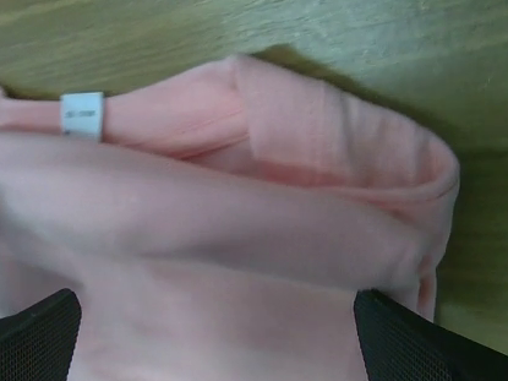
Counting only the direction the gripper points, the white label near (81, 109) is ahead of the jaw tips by 3 inches.
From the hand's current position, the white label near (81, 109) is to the left.
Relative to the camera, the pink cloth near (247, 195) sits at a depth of 5 inches.
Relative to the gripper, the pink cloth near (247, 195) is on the right.
